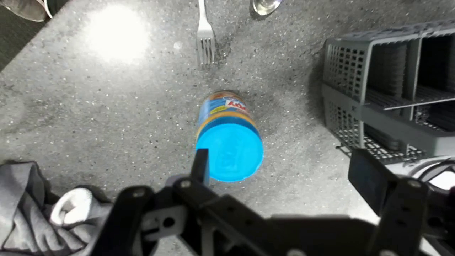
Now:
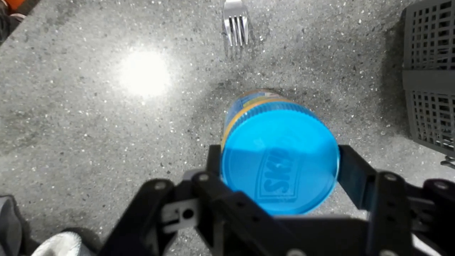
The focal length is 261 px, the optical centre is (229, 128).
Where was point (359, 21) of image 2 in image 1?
[295, 46]
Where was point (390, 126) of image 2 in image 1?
[313, 119]
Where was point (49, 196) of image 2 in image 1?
[64, 162]
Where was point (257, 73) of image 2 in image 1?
[221, 79]
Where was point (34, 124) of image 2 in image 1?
[51, 110]
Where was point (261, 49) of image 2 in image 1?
[224, 62]
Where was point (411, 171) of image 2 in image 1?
[326, 149]
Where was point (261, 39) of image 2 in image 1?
[225, 55]
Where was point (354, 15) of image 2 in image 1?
[291, 42]
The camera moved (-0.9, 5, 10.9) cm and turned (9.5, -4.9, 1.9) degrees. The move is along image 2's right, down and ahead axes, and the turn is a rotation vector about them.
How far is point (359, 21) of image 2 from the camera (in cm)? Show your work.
In image 1: (295, 46)
Lens distortion: small
With the camera's turn undone = (295, 46) rotated by (-9.5, 4.9, -1.9) degrees = (314, 88)
Parallax in y = 88 − 21 = 67 px
Pixels from centre = 88 − 128 = -40 px
Depth = (focal length × move down − pixels from centre × move ahead) ÷ parallax = (261 × 5 − (-40) × 10.9) ÷ 67 = (1305 − (-436)) ÷ 67 = 1741 ÷ 67 = 26.0 cm
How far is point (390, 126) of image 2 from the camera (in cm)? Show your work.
In image 1: (313, 119)
Lens distortion: small
With the camera's turn undone = (313, 119) rotated by (-9.5, 4.9, -1.9) degrees = (340, 160)
Parallax in x = 340 − 390 = -50 px
Pixels from centre = 340 − 229 = 111 px
Depth = (focal length × move right − pixels from centre × move ahead) ÷ parallax = (261 × (-0.9) − 111 × 10.9) ÷ (-50) = (-234.9 − 1209.9) ÷ (-50) = -1444.8 ÷ (-50) = 28.9 cm
